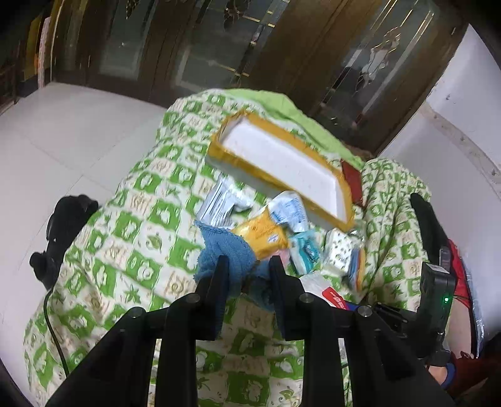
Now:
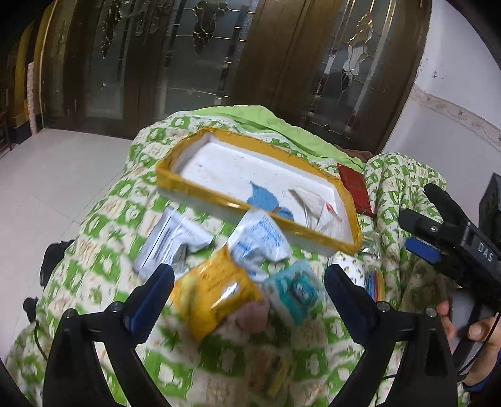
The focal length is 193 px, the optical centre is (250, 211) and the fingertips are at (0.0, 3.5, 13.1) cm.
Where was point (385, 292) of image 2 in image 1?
[365, 266]
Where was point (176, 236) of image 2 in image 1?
[227, 198]
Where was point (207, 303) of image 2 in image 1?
[256, 246]
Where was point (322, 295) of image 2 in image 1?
[321, 257]
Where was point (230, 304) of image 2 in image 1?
[270, 248]
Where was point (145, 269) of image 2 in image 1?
[204, 221]
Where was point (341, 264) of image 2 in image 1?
[336, 237]
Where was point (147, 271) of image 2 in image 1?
[205, 222]
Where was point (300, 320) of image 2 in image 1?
[308, 270]
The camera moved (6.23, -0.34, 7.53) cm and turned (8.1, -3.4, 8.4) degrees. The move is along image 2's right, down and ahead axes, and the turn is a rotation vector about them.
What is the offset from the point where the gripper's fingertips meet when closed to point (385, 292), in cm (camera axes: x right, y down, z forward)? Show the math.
Same point in image 1: (365, 266)
Lens distortion: too large to triangulate
Depth by eye ≈ 20.5 cm
Right of the camera ≈ 19.3 cm
Down from the camera ≈ 11.6 cm
From the fingertips = (right, down, depth) − fingertips = (19.3, 11.6, 20.5) − (0.0, 3.5, 13.1) = (19.3, 8.1, 7.4) cm
Would closing now pinch that exact spot? no
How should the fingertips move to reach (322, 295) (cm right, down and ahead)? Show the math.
Same point in image 1: (321, 257)
Lens distortion: significant, but it mostly cancels in the depth
Without the rotation = (321, 257) rotated by (-8.1, 3.4, -8.4) degrees = (346, 276)
Shift in x = 346 − 322 = 24 px
Pixels from centre = 346 − 250 = 96 px
Depth = (focal length × move right − pixels from centre × move ahead) ÷ shift = (193 × 6.23 − 96 × 7.53) ÷ 24 = (1202.39 − 722.88) ÷ 24 = 479.51 ÷ 24 = 20.0 cm
Right of the camera ≈ 8.5 cm
Down from the camera ≈ 9.9 cm
From the fingertips = (right, down, depth) − fingertips = (8.5, 9.9, 20.0) − (0.0, 3.5, 13.1) = (8.5, 6.4, 6.9) cm
Would closing now pinch that exact spot? no
